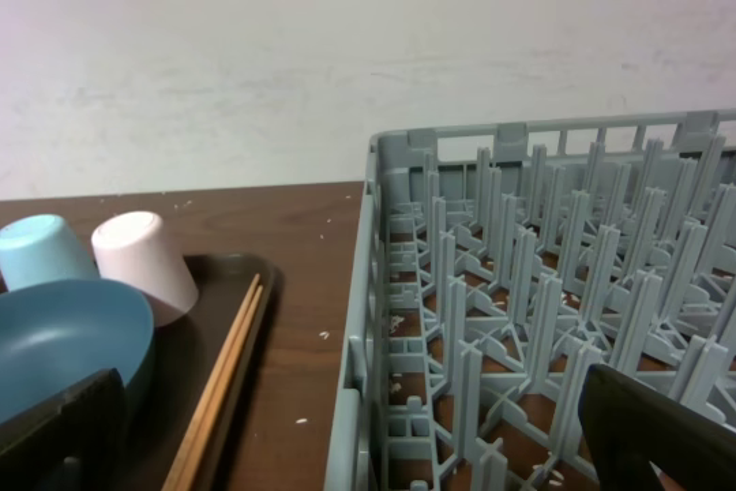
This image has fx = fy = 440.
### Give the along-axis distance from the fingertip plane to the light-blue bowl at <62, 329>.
About 22.5 centimetres

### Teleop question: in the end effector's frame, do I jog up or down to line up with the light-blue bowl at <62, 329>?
Down

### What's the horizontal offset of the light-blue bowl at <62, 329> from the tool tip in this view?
Left: 24.3 centimetres

